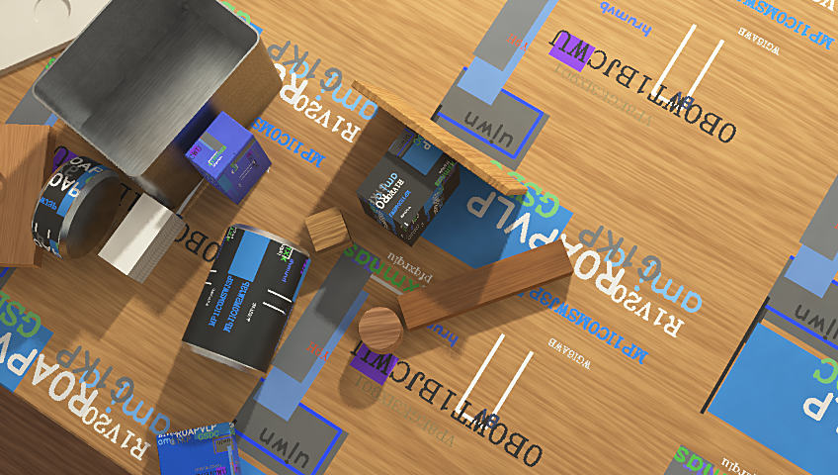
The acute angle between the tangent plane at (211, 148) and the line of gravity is 90°.
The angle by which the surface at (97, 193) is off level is 90°.
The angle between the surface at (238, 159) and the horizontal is 89°.
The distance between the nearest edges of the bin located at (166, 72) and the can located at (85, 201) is 0.4 cm.
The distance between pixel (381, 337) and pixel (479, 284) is 9.4 cm.
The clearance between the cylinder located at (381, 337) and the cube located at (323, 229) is 6.3 cm.
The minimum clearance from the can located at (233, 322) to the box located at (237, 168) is 2.8 cm.
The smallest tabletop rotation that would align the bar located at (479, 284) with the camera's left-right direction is 19°.
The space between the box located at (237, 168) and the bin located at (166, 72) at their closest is 0.6 cm.
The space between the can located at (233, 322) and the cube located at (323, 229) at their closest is 0.6 cm.
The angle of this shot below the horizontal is 78°.
